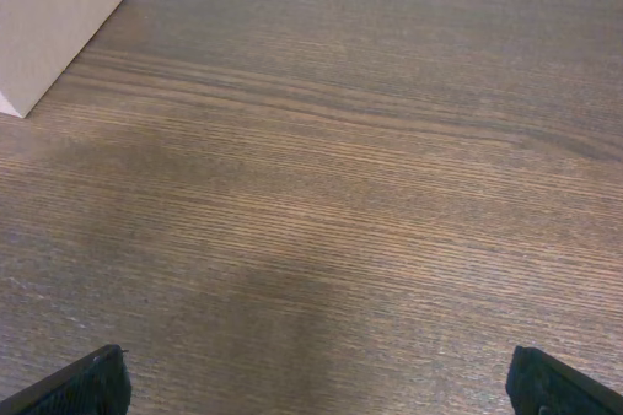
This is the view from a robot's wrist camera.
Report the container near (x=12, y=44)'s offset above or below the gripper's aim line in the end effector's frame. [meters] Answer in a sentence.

The up/down move of the end effector in its own frame that lines it up with the container near (x=12, y=44) is 0.068m up.

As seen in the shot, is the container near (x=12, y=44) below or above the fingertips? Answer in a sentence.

In the shot, the container near (x=12, y=44) is above the fingertips.

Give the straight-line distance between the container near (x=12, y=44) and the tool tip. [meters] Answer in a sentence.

The separation between the fingertips and the container near (x=12, y=44) measures 0.254m.

